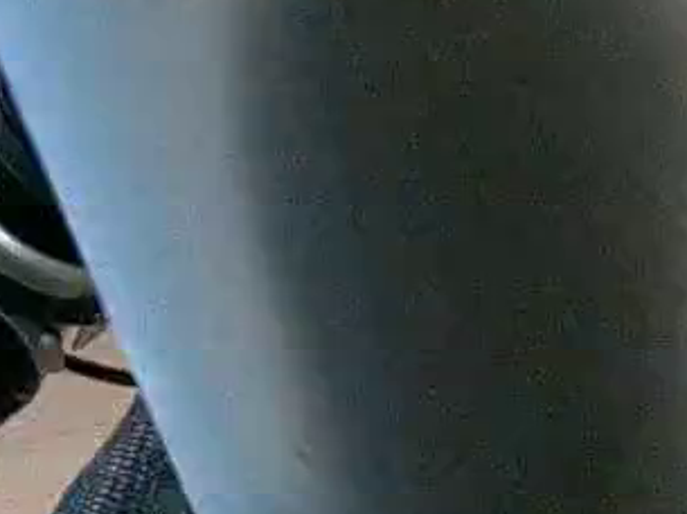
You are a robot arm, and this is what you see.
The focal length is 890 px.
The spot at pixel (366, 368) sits 49 mm from the camera.
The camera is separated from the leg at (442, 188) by 43 mm.
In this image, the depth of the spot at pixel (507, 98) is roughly 41 mm.
